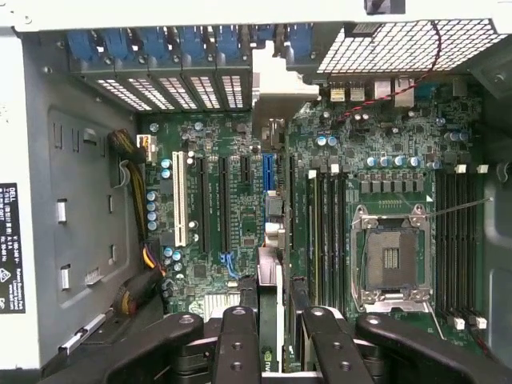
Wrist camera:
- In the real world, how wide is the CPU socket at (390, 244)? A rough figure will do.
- 77 mm.
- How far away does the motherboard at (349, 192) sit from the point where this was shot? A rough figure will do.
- 302 mm.
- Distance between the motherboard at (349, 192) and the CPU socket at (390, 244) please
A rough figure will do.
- 64 mm.
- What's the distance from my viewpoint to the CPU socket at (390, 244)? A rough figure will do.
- 301 mm.
